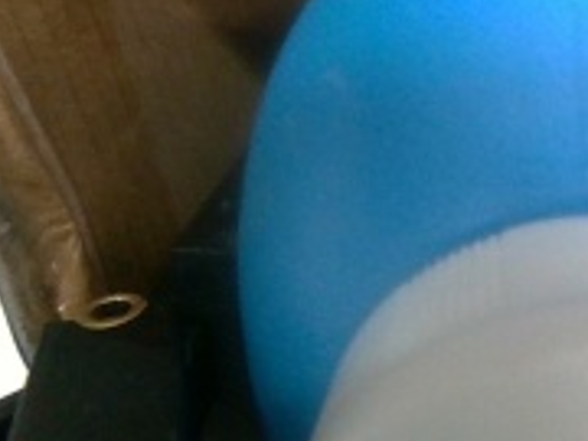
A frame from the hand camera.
camera-to-blue bottle at (560, 112) distance	3 in
camera-to-point (501, 200) distance	3 in
camera-to-point (158, 315) distance	4 in
camera-to-point (223, 266) distance	4 in
camera-to-point (442, 129) distance	3 in
